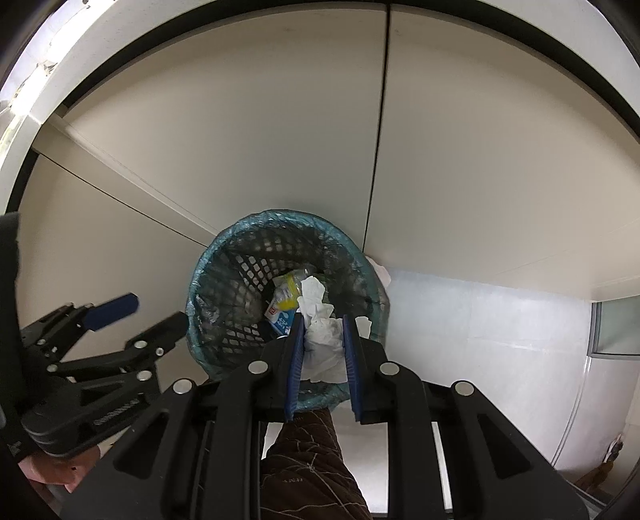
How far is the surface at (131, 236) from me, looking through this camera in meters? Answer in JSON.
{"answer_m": 0.371}
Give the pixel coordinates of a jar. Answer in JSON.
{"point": null}
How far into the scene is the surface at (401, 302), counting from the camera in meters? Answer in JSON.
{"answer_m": 0.783}
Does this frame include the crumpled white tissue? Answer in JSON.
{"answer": true}
